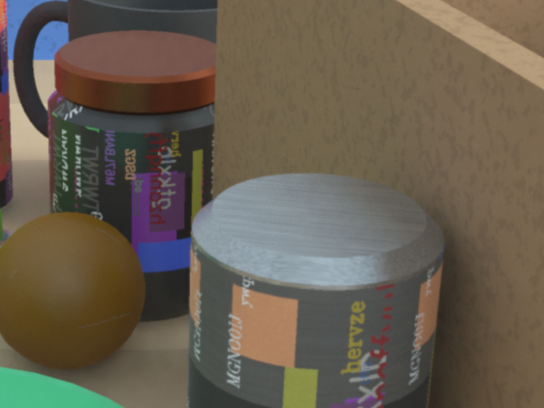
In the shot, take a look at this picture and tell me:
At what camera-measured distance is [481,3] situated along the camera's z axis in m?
0.46

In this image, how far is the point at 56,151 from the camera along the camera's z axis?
488 millimetres

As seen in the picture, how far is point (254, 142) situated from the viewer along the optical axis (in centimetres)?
40.8

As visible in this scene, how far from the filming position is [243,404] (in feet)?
0.86

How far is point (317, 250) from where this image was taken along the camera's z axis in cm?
25.1

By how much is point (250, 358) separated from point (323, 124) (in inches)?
4.16

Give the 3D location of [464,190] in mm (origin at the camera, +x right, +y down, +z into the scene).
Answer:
(40, -3, 268)

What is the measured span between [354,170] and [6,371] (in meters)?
0.14

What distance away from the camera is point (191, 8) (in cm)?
62.6

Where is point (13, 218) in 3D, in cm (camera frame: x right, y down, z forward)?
(-12.0, 0.7, 59.2)

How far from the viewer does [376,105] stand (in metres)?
0.31

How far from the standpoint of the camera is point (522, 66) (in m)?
0.25

